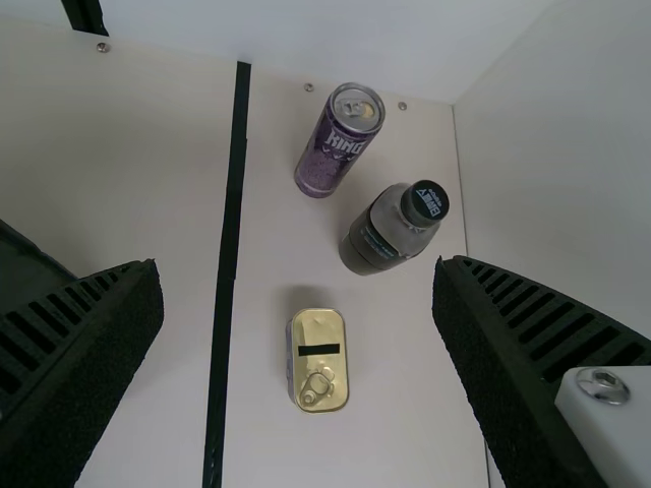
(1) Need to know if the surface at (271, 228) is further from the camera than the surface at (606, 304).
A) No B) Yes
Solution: B
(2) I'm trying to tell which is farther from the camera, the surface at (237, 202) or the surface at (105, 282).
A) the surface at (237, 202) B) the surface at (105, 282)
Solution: A
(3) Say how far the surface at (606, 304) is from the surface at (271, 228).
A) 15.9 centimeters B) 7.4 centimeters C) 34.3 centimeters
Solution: C
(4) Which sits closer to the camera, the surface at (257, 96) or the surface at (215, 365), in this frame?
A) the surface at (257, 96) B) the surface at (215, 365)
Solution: B
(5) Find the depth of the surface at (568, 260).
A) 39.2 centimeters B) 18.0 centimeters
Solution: A
